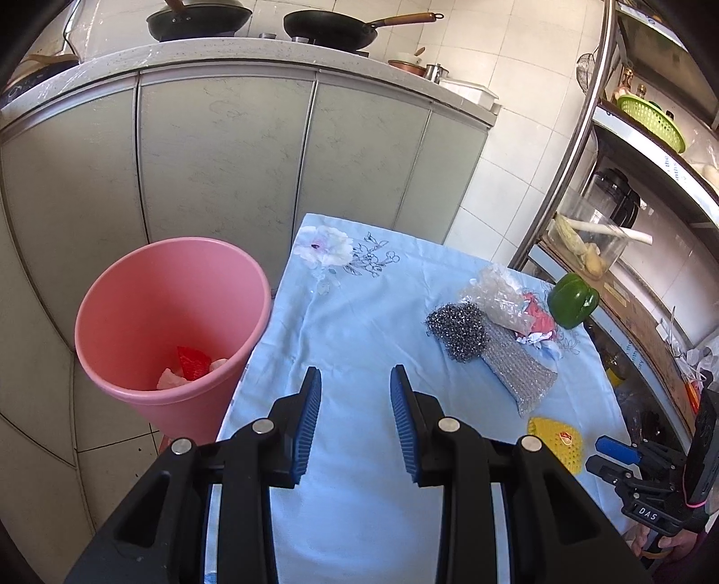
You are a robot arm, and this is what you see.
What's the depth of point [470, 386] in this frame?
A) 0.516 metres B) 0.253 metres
B)
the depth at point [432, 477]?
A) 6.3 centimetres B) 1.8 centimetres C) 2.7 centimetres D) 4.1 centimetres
A)
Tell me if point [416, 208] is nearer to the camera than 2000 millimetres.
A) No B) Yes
B)
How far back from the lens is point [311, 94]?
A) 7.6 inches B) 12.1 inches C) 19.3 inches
C)
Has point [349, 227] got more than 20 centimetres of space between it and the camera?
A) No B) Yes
B)
